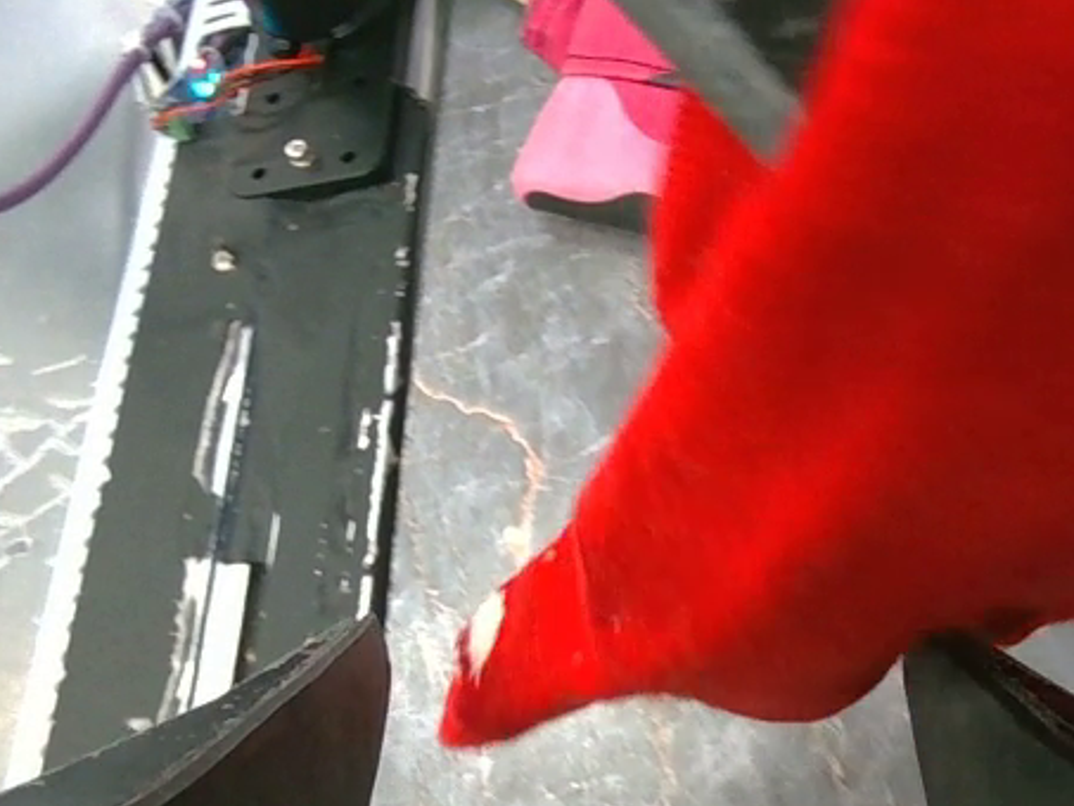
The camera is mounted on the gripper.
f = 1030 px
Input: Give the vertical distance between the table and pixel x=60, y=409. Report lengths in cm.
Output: It's 0.0 centimetres up.
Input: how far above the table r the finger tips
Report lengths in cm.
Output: The tips are 15.1 centimetres up.
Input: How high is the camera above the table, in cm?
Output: It's 29.1 centimetres up.
